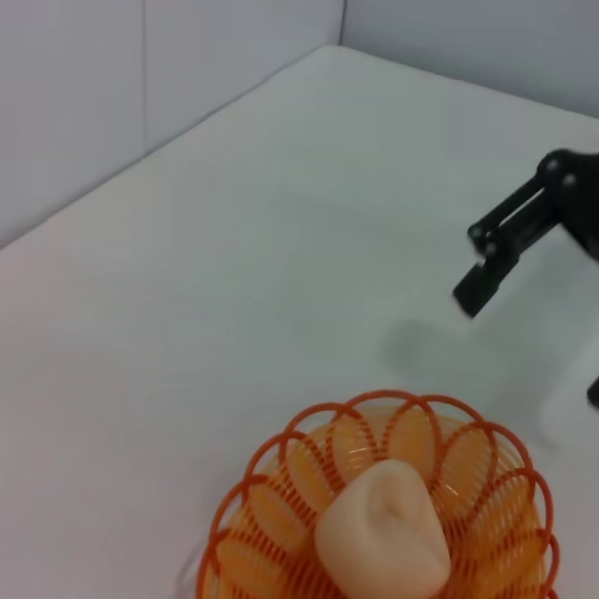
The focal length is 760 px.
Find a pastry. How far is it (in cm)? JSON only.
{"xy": [382, 534], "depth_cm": 29.2}
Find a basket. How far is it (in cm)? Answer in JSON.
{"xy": [252, 501], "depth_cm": 32.1}
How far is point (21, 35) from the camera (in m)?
0.44
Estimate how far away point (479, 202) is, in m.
0.64
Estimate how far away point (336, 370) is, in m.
0.45
